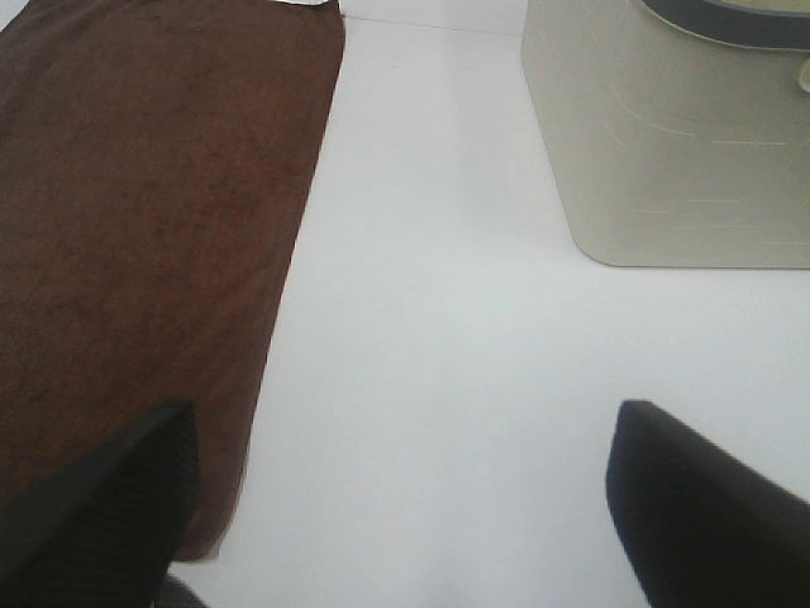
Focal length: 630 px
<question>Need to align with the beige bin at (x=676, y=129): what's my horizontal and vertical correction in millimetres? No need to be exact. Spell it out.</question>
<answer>One hundred sixty millimetres to the right and twenty-three millimetres up</answer>
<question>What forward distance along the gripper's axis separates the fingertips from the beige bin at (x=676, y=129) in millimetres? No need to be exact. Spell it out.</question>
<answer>Two hundred sixty-seven millimetres</answer>
